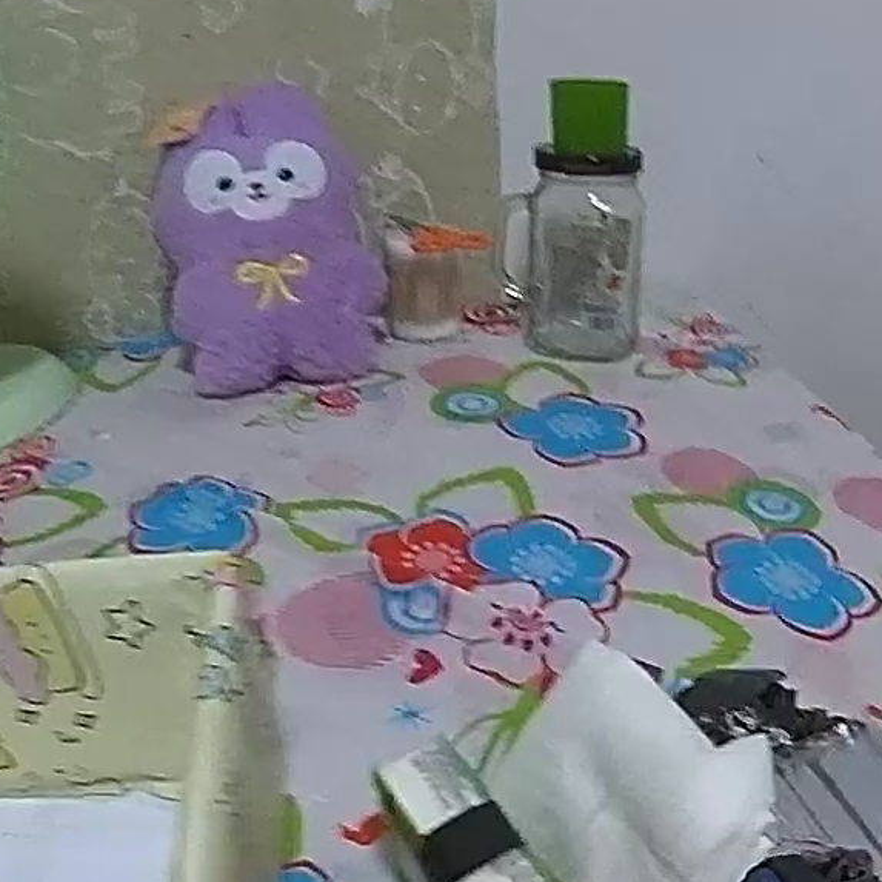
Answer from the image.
- Is the strip of image to the left of the purple plush narrower than the strip to its right? Answer in JSON.
- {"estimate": "yes"}
- Poking the purple plush so it moves toward the image's vertical centre line: left or right side? Answer in JSON.
- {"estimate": "left"}
